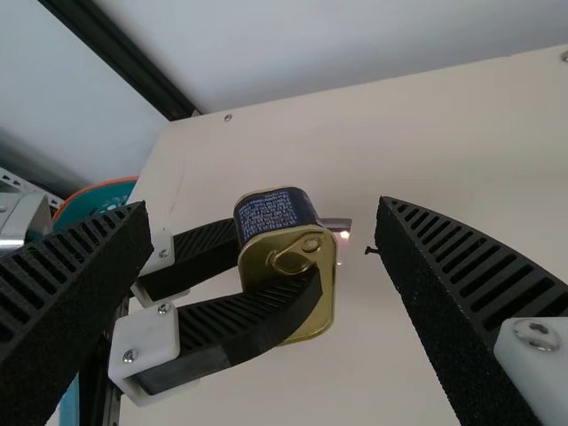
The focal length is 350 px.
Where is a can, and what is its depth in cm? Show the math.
Pixel: (284, 200)
Endpoints: (238, 268), (336, 260)
Apparent span = √((336 − 238)² + (268 − 260)²) = 98 px
Physical span ≈ 5.5 cm
Depth = focal length × physical span / apparent span = 350 × 5.5 / 98 = 19.6 cm
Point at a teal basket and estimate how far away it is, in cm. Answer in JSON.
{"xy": [106, 196], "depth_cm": 79.0}
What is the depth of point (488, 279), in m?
0.079
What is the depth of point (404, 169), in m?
0.367
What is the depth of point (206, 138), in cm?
57.9
